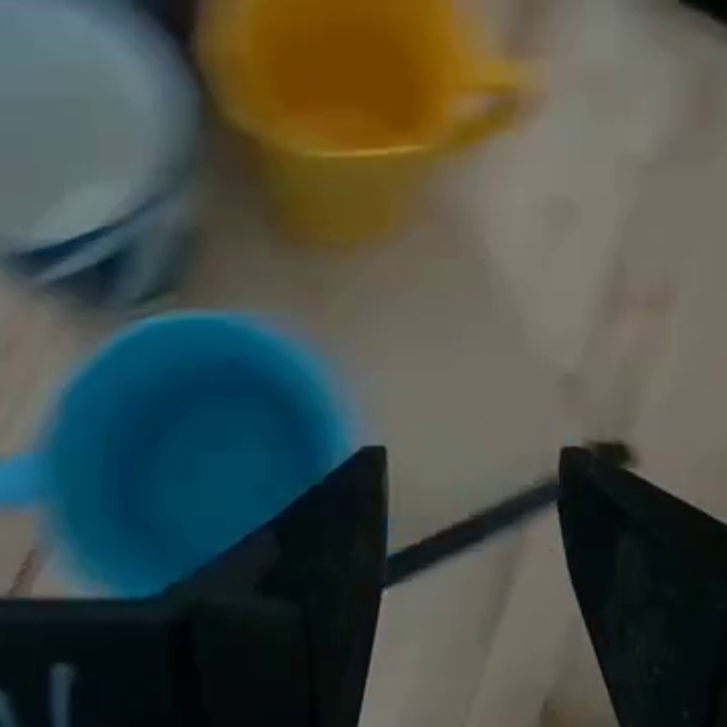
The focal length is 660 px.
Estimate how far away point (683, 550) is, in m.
0.070
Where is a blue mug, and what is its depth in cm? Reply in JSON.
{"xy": [198, 427], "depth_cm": 23.7}
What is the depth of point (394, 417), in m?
0.297
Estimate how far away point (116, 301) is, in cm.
23.5
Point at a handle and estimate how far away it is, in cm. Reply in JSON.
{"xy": [497, 81], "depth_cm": 24.4}
